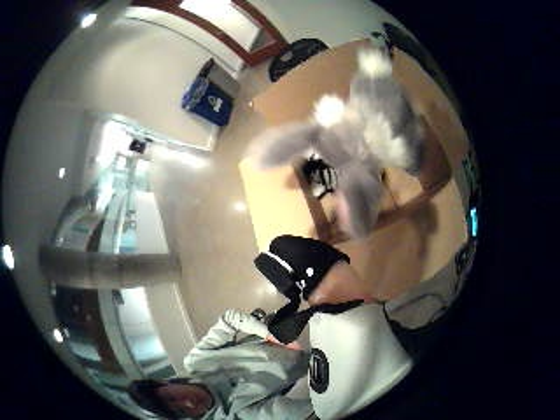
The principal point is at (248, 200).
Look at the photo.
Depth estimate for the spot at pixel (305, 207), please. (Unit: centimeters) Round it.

The camera sees the spot at pixel (305, 207) at a depth of 21 centimetres.

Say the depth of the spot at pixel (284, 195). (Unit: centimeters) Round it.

The camera's distance to the spot at pixel (284, 195) comes out to 23 centimetres.

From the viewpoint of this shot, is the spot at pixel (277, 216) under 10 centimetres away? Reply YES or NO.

NO

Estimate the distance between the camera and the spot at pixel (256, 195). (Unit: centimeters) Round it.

The spot at pixel (256, 195) sits 25 centimetres from the camera.

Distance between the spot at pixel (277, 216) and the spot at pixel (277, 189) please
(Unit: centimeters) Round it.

The estimated distance from the spot at pixel (277, 189) to the spot at pixel (277, 216) is 5 centimetres.

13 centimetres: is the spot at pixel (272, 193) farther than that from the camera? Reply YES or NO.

YES

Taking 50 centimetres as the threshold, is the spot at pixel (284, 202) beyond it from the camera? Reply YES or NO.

NO

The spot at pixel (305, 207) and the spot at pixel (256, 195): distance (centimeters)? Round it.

Taking depth into account, the spot at pixel (305, 207) and the spot at pixel (256, 195) are 9 centimetres apart.

